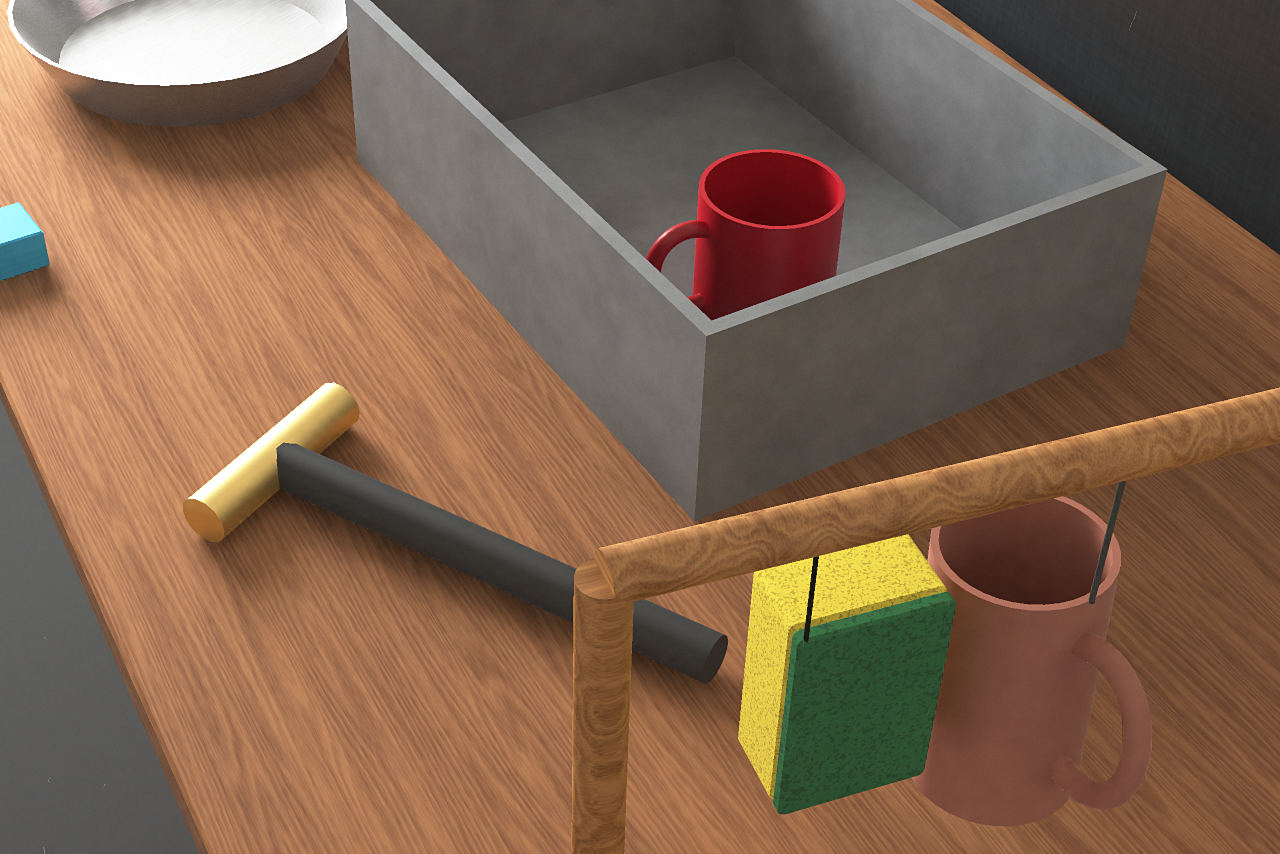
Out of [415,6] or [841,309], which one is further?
[415,6]

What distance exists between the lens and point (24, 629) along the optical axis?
1969 millimetres

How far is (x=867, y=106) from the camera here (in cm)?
122.2

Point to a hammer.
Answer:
(420, 527)

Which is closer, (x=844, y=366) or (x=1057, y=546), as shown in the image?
(x=1057, y=546)

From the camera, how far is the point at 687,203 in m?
1.19

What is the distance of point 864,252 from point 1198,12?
12.37 inches

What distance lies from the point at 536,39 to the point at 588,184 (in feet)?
0.36

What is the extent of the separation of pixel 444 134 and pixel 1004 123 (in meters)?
0.33

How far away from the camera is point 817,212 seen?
1.08 meters

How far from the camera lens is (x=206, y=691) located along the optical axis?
87.1 cm

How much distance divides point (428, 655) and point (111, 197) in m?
0.45

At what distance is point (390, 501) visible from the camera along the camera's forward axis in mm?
937

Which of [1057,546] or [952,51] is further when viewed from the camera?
[952,51]

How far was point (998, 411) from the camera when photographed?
104.6 cm

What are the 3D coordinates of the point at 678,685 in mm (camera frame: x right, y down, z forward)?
(18, 121, 883)

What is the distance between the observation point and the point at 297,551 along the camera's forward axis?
944 mm

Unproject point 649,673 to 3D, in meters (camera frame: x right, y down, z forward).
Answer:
(0.004, 0.116, 0.888)
